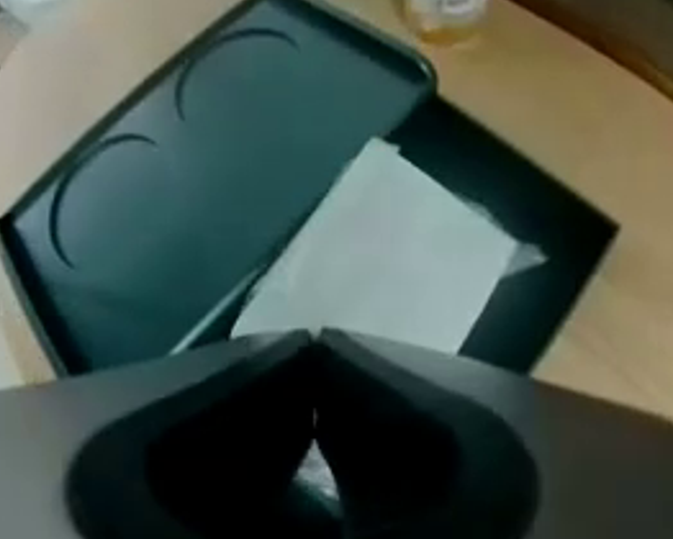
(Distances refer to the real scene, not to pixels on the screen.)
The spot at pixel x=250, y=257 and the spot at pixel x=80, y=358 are 10.5 centimetres apart.
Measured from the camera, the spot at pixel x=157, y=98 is 21.3 centimetres away.
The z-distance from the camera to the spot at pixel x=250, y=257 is 19.1 centimetres.
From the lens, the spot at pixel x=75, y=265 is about 19.8 centimetres away.
